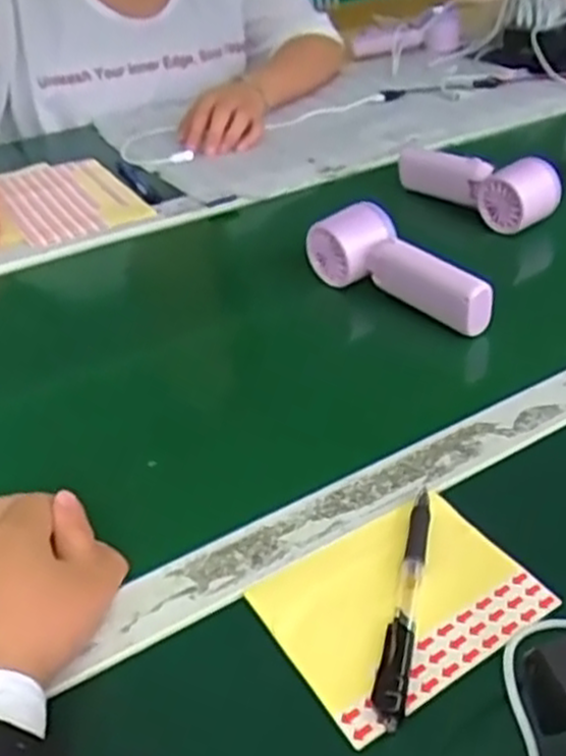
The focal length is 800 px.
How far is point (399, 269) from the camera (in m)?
0.598
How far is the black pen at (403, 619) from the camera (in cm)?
39.1
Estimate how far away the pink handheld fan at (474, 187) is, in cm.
76.8
